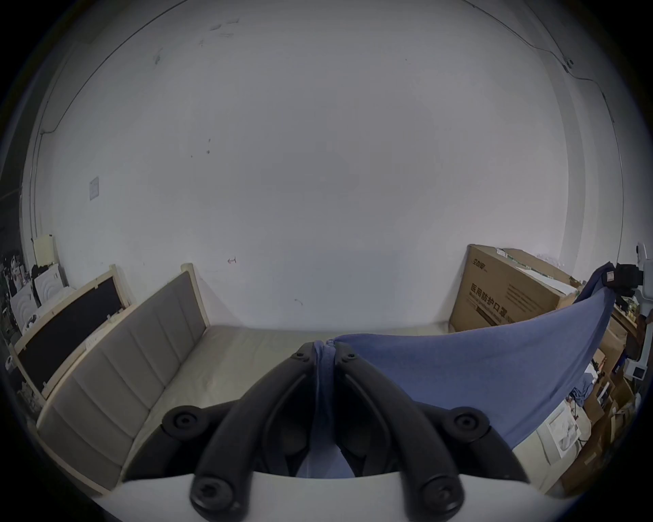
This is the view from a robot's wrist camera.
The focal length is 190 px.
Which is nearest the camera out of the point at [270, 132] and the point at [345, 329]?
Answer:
In this photo, of the point at [270, 132] and the point at [345, 329], the one closer to the camera is the point at [270, 132].
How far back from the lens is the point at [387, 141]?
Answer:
From the lens, the point at [387, 141] is about 71.9 cm away.
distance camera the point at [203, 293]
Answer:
The range from the camera to the point at [203, 293] is 96.2 cm.
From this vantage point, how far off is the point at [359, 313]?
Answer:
The point at [359, 313] has a depth from the camera of 99.9 cm.
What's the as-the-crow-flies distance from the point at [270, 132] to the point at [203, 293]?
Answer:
A straight line from the point at [270, 132] to the point at [203, 293] would be 92.0 cm long.
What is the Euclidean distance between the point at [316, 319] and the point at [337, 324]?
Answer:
The 3D distance between the point at [316, 319] and the point at [337, 324] comes to 12.1 cm.
